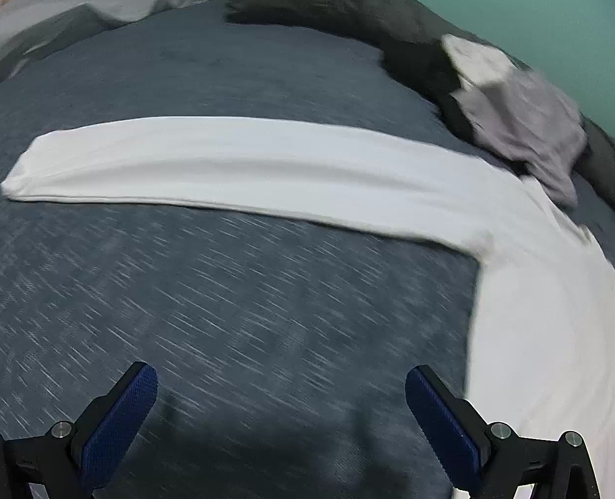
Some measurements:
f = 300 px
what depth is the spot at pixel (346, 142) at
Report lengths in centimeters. It's about 29 cm away.
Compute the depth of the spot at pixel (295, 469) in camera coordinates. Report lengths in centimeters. The spot at pixel (295, 469) sits about 13 cm away.
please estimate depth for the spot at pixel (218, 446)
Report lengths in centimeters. 12 cm or so.
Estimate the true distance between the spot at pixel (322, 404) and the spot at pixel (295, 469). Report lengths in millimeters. Somewhere around 40 mm.
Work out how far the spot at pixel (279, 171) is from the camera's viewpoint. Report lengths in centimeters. The camera is 24 cm from the spot at pixel (279, 171).
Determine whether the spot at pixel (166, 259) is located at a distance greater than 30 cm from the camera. No
